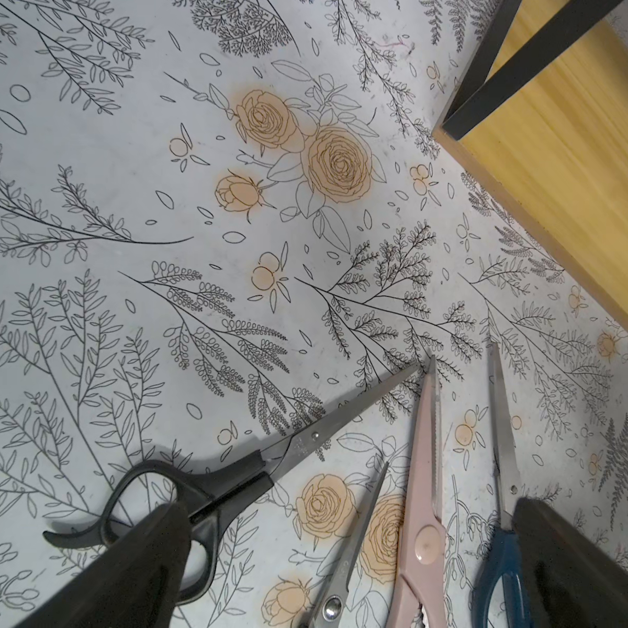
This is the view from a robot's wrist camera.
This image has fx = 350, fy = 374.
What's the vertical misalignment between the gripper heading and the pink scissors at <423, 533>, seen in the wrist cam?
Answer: Down 83 mm
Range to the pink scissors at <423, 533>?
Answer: 178 mm
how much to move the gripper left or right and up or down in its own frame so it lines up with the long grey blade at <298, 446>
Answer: Left 20 mm; down 33 mm
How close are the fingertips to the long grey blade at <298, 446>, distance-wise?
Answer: 67 mm
